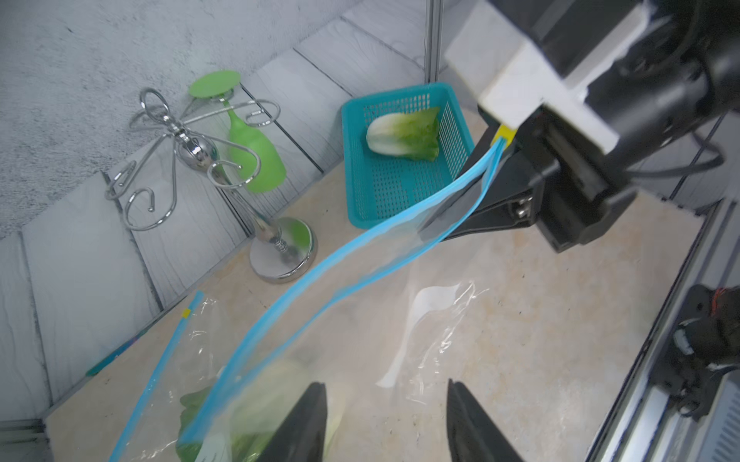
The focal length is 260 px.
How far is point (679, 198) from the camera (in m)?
0.52
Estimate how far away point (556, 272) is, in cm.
47.6
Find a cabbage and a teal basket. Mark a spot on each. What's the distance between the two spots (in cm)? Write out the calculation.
Cabbage: pixel (402, 135), depth ≈ 56.2 cm
Teal basket: pixel (389, 183), depth ≈ 60.2 cm
Offset in the image plane ≈ 9.4 cm
Depth offset = 60.2 − 56.2 = 4.0 cm
Total distance = √(offset in the image plane² + depth offset²) = √(9.4² + 4.0²) = 10.2 cm
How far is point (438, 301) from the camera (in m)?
0.48
